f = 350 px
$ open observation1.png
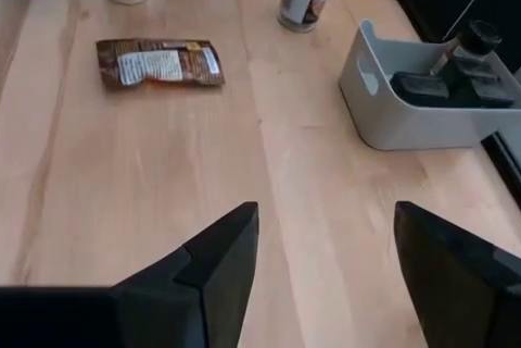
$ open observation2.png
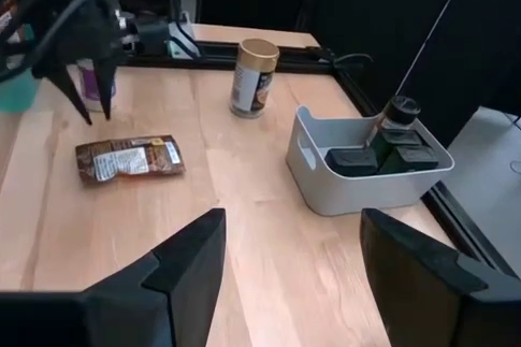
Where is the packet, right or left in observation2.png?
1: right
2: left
2: left
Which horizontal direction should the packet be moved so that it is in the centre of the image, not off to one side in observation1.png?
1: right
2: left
1: right
